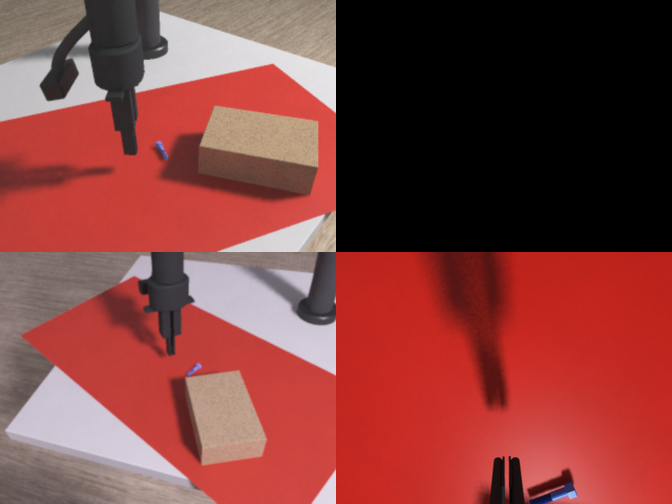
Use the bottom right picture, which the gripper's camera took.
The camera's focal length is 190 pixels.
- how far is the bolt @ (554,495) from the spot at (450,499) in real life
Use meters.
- 0.080 m
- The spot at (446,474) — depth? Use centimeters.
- 14.6 cm
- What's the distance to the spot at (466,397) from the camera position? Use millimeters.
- 133 mm
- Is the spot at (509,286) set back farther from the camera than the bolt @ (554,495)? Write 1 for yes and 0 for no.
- 0
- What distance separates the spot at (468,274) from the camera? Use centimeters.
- 11.7 cm
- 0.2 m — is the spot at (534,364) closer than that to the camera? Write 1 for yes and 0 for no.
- 1
